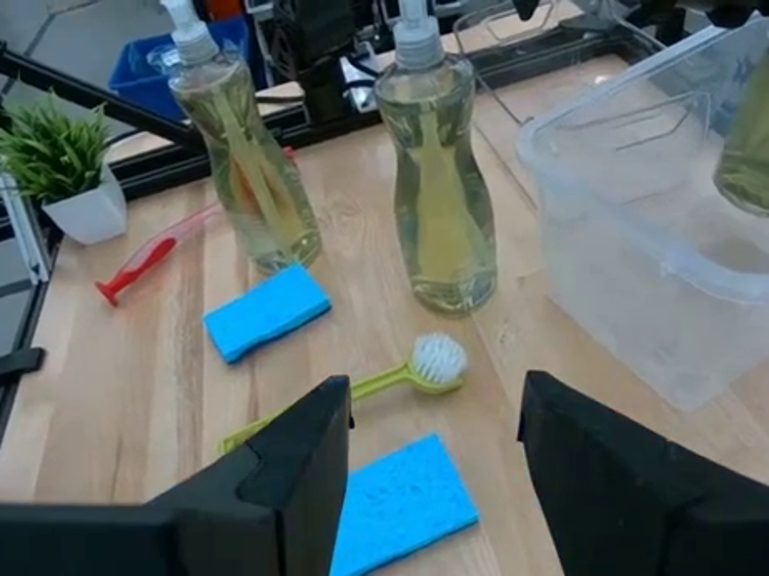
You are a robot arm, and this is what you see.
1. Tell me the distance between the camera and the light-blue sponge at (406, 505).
Around 13.4 in.
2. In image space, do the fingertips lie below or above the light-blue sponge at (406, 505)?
Above.
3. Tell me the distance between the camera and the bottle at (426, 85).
Around 12.4 in.
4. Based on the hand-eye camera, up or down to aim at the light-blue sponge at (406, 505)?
Down.
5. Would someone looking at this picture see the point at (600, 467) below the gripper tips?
Yes.
